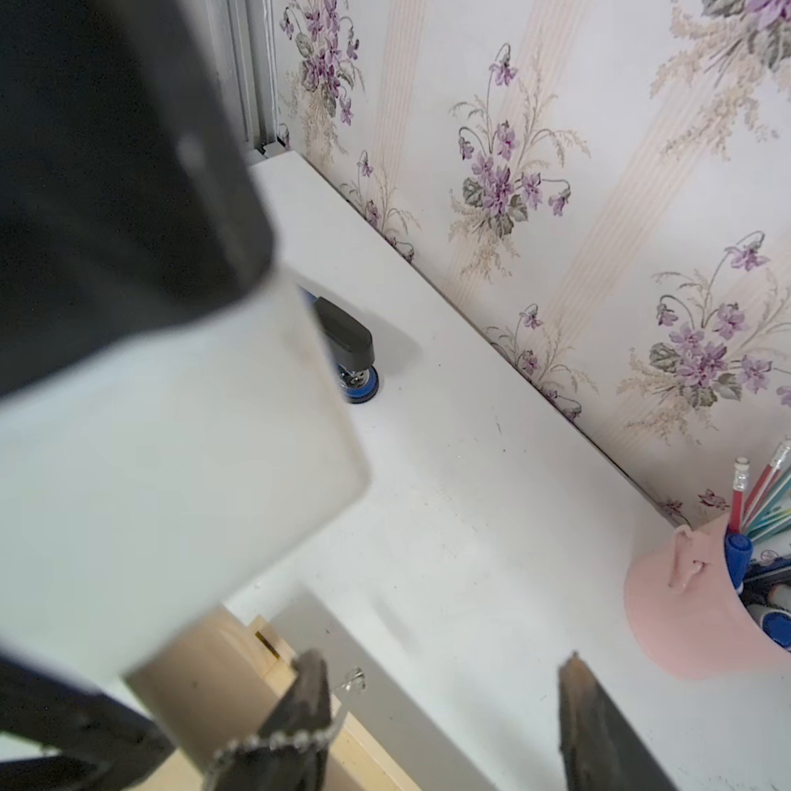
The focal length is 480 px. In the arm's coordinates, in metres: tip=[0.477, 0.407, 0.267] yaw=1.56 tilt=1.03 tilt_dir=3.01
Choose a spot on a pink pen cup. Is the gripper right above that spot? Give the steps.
Pink pen cup: pixel (723, 603)
Spot straight below the gripper: (358, 718)
Gap right in the image ≈ 0.203 m
Gap up in the image ≈ 0.054 m
Image right, in the arm's axes = (cos(yaw), sin(yaw)) = (cos(1.56), sin(1.56)) = (0.011, 1.000)
Image up, in the arm's axes = (-sin(yaw), cos(yaw)) = (-1.000, 0.011)
Move = gap right × image right + gap up × image up = 0.203 × (0.011, 1.000) + 0.054 × (-1.000, 0.011) = (-0.052, 0.204) m
Goal = tip + move = (0.477, 0.407) + (-0.052, 0.204) = (0.425, 0.611) m
Length of the move = √((-0.052)² + 0.204²) = 0.211 m
Lined up (within 0.02 m)? 0.211 ≥ 0.02, so no
